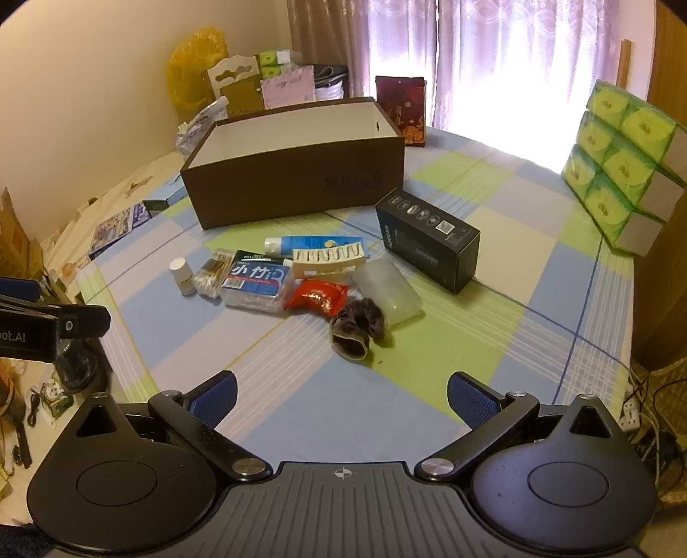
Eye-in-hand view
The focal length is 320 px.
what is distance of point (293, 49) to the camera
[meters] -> About 1.64 meters
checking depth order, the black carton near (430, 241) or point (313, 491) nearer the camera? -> Point (313, 491)
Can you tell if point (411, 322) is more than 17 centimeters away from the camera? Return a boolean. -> True
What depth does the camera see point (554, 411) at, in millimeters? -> About 77 millimeters
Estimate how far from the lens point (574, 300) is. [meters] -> About 0.35 meters
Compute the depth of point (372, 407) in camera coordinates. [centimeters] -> About 29 centimeters
